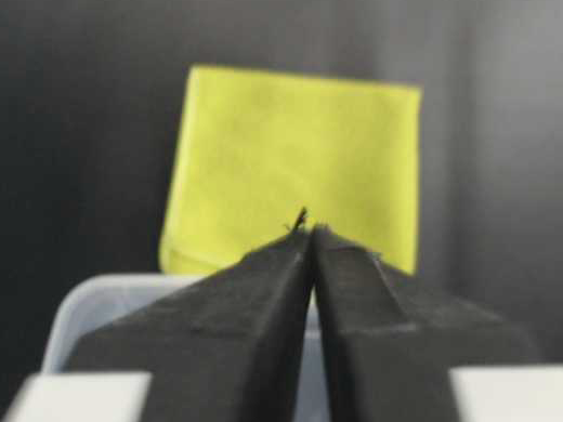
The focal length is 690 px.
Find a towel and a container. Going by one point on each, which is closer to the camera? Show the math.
Towel: pixel (296, 165), depth ≈ 42.8 cm
Container: pixel (90, 304), depth ≈ 35.4 cm
Comparison: 35.4 < 42.8
Closer: container
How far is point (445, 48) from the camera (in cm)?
46.0
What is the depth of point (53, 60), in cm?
44.9
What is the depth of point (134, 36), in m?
0.456
